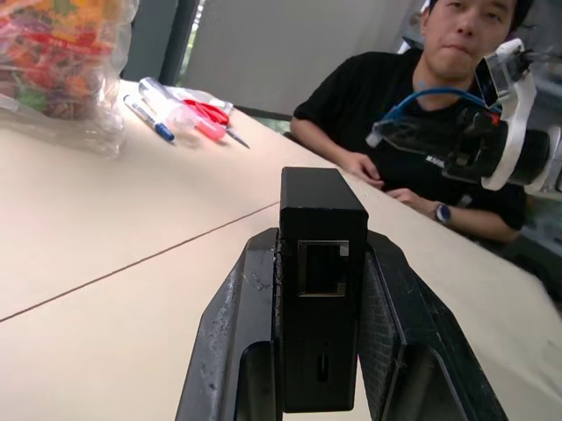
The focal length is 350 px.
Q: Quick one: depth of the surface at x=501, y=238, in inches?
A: Roughly 35.4 in from the viewpoint.
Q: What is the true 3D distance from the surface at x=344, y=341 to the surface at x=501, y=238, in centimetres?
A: Around 99.0 cm.
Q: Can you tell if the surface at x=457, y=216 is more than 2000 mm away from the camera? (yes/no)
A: No.
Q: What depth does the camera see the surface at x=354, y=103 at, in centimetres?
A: Maybe 88.0 cm.
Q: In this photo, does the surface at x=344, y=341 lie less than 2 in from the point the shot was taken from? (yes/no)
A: No.
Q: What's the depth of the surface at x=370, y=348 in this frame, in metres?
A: Around 0.073 m.
